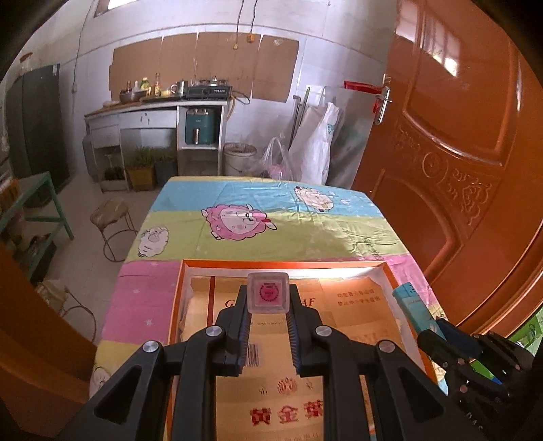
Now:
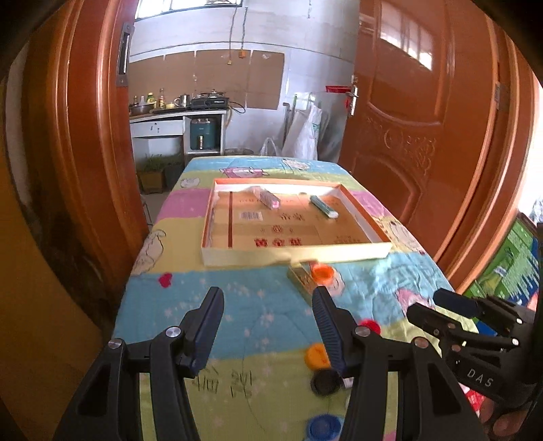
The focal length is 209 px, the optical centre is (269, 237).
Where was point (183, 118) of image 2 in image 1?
[177, 108]
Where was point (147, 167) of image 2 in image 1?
[137, 161]
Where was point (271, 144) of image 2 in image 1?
[277, 144]
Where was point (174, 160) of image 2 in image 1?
[165, 155]
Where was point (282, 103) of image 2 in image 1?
[292, 96]
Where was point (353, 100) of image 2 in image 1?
[383, 105]
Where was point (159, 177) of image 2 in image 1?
[149, 173]
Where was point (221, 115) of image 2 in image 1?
[221, 107]
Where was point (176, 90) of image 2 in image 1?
[173, 76]
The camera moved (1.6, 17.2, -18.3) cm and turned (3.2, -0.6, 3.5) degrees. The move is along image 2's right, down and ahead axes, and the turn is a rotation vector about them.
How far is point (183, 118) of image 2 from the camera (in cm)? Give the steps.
In image 1: (177, 108)
Lens distortion: too large to triangulate
Estimated depth ≈ 136.4 cm
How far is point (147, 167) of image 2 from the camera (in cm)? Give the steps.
In image 1: (137, 161)
Lens distortion: too large to triangulate
Estimated depth ≈ 166.8 cm
